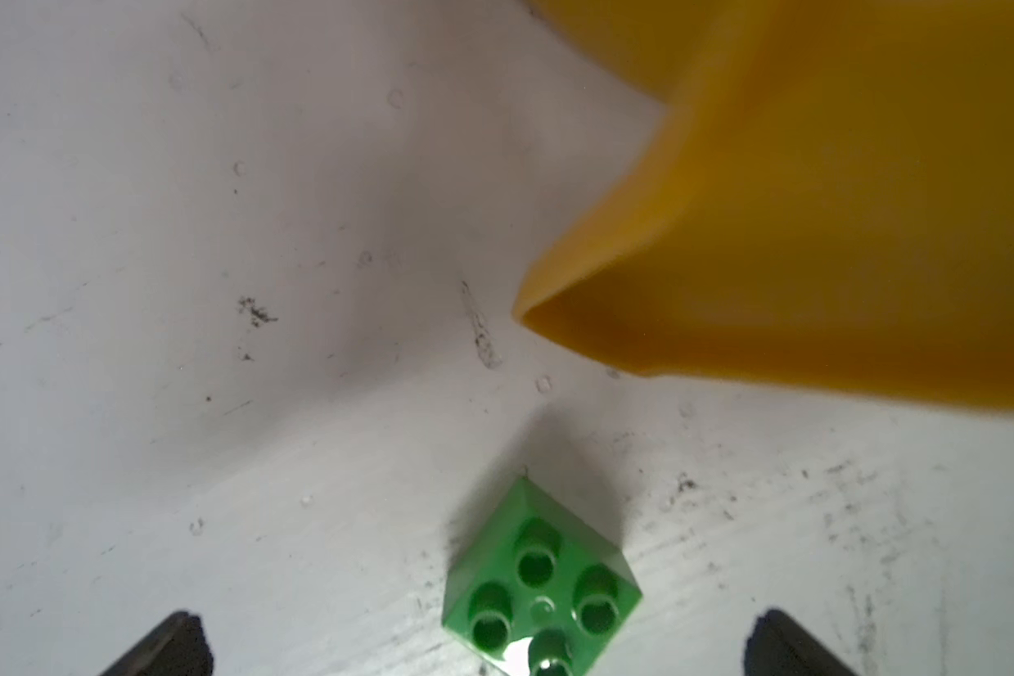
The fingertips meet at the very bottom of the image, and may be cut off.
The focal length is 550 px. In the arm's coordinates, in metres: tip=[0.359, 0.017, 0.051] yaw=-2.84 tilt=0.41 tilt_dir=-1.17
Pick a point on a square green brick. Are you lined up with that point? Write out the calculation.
Square green brick: pixel (539, 589)
Spot straight below the gripper: (485, 574)
Offset right in the picture ≈ 0.012 m
Offset up in the picture ≈ -0.002 m
Picture right, in the arm's axes = (cos(yaw), sin(yaw)) = (cos(-2.84), sin(-2.84)) = (-0.955, -0.297)
Picture up, in the arm's axes = (-sin(yaw), cos(yaw)) = (0.297, -0.955)
Move = offset right * picture right + offset up * picture up = 0.012 * (-0.955, -0.297) + (-0.002) * (0.297, -0.955) = (-0.012, -0.002) m
Goal = tip + move = (0.359, 0.017) + (-0.012, -0.002) = (0.347, 0.015) m
Length of the move = sqrt((-0.012)^2 + (-0.002)^2) = 0.012 m
Lined up (within 0.02 m)? 0.012 < 0.02, so yes
